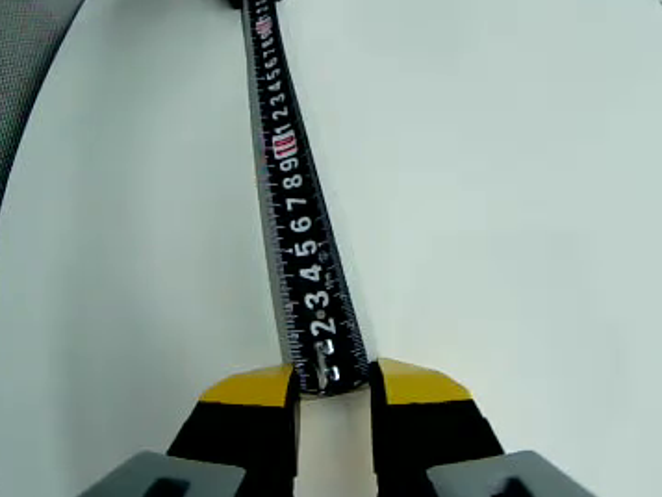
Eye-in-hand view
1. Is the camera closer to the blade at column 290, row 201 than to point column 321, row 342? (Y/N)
N.
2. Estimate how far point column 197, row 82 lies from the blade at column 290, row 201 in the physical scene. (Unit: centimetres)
About 10.7 centimeters.
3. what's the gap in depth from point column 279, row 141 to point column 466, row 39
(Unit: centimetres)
About 4.2 centimeters.
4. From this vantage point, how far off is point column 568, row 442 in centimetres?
About 11.8 centimeters.
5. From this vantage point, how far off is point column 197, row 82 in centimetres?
About 20.0 centimeters.
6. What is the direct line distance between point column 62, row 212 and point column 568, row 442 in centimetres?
About 25.1 centimeters.
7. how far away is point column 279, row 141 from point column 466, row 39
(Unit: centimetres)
About 14.1 centimeters.
